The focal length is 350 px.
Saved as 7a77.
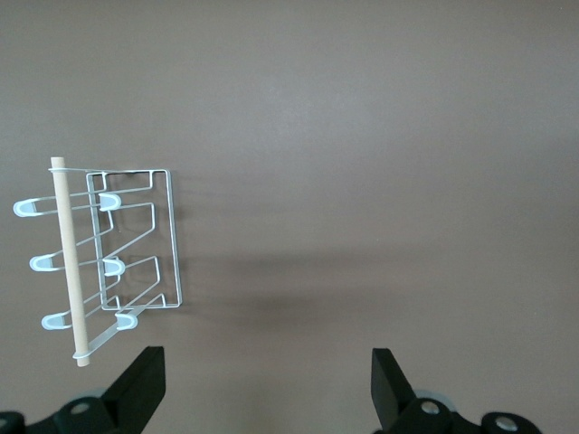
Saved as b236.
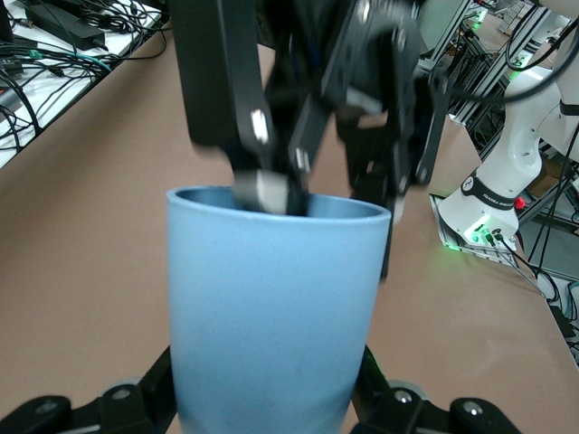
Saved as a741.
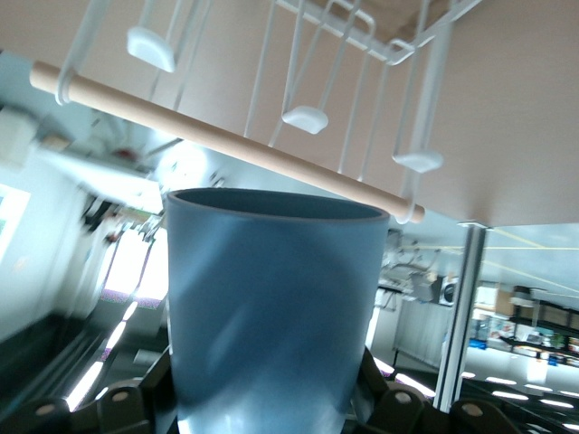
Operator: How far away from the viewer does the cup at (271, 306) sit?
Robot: about 0.093 m
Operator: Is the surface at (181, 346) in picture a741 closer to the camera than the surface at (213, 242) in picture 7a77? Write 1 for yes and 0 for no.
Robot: 1
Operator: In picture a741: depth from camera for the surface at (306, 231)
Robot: about 0.088 m
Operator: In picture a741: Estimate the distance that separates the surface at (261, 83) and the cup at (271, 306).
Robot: about 0.418 m
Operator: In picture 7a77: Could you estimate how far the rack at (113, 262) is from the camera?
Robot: about 0.422 m
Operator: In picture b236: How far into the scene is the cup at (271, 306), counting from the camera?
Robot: about 0.096 m
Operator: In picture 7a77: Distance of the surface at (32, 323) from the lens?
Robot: about 0.598 m
